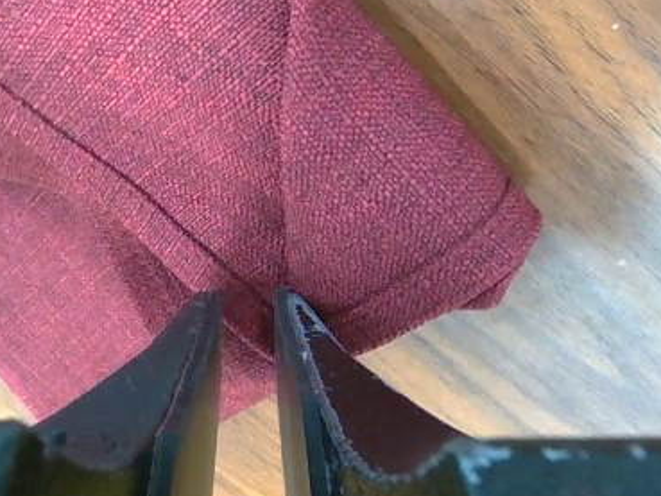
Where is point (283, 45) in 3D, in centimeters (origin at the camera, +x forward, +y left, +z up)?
(12.7, 0.9, 3.7)

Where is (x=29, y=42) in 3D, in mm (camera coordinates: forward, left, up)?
(141, 63, 43)

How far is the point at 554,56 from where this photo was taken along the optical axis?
0.12 m

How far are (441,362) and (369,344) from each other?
0.090 feet

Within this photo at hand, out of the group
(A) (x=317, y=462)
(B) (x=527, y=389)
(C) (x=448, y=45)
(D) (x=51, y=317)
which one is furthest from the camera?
(D) (x=51, y=317)

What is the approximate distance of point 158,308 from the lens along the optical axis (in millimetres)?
176

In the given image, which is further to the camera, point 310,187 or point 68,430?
point 310,187

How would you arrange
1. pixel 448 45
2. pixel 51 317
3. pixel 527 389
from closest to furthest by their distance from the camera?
pixel 448 45
pixel 527 389
pixel 51 317

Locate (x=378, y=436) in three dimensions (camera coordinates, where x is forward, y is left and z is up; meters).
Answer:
(0.076, -0.005, -0.020)

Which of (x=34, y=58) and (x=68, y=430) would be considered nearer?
(x=68, y=430)

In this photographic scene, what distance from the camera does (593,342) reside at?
15.2cm

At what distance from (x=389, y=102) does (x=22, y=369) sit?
14.6cm

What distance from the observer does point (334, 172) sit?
131 millimetres

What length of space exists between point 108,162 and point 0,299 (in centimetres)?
7.1

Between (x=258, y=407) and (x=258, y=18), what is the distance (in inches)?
4.55

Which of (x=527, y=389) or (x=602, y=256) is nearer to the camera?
(x=602, y=256)

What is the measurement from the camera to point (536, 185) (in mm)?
137

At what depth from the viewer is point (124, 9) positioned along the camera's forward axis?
0.430 ft

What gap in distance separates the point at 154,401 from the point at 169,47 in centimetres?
7.5

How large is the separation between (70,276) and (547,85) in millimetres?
127

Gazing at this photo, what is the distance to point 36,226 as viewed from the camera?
0.18m

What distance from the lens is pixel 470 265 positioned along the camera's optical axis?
0.13 m

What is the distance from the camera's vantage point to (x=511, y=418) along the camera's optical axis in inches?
6.74
